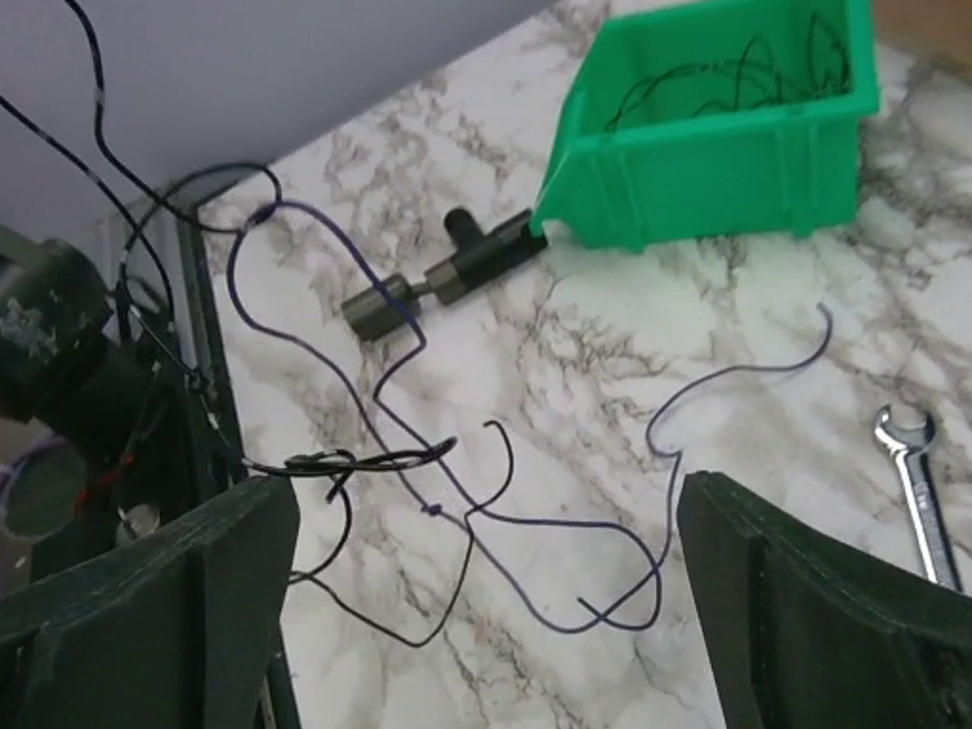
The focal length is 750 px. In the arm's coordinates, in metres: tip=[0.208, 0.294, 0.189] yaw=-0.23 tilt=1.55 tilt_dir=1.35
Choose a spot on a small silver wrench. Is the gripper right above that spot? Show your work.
Small silver wrench: pixel (906, 446)
Going straight down, the gripper lands at: (647, 724)
Offset right in the picture ≈ 0.121 m
Offset up in the picture ≈ 0.096 m
Picture right, in the arm's axes = (cos(yaw), sin(yaw)) = (cos(-0.23), sin(-0.23)) = (0.974, -0.228)
Picture up, in the arm's axes = (-sin(yaw), cos(yaw)) = (0.228, 0.974)
Move = offset right × picture right + offset up × picture up = 0.121 × (0.974, -0.228) + 0.096 × (0.228, 0.974) = (0.140, 0.066) m
New position = tip + move = (0.208, 0.294) + (0.140, 0.066) = (0.348, 0.360) m
Distance to move = √(0.140² + 0.066²) = 0.155 m
Lined up (within 0.02 m)? 0.155 ≥ 0.02, so no
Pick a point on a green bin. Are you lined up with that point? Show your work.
Green bin: pixel (708, 122)
Going straight down, the gripper lands at: (647, 724)
Offset right in the picture ≈ 0.072 m
Offset up in the picture ≈ 0.240 m
Picture right, in the arm's axes = (cos(yaw), sin(yaw)) = (cos(-0.23), sin(-0.23)) = (0.974, -0.228)
Picture up, in the arm's axes = (-sin(yaw), cos(yaw)) = (0.228, 0.974)
Move = offset right × picture right + offset up × picture up = 0.072 × (0.974, -0.228) + 0.240 × (0.228, 0.974) = (0.125, 0.217) m
New position = tip + move = (0.208, 0.294) + (0.125, 0.217) = (0.333, 0.511) m
Distance to move = √(0.125² + 0.217²) = 0.250 m
Lined up (within 0.02 m)? 0.250 ≥ 0.02, so no
